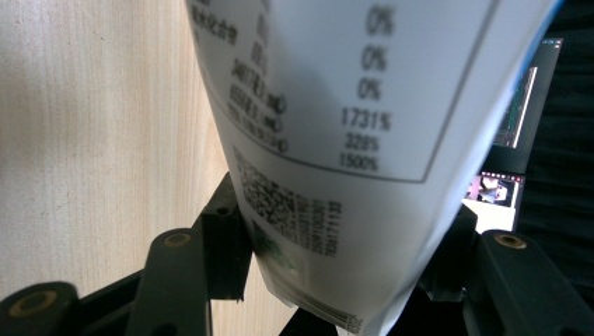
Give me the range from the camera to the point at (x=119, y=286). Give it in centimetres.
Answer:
7cm, roughly.
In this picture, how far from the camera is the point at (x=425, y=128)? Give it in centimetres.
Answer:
The point at (x=425, y=128) sits about 4cm away.
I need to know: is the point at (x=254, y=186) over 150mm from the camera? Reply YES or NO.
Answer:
NO.
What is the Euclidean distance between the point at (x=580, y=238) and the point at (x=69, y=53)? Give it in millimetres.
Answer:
2034mm
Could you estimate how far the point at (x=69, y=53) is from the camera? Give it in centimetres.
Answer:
The camera is 13cm from the point at (x=69, y=53).
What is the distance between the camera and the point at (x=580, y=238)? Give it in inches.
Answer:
58in from the camera.
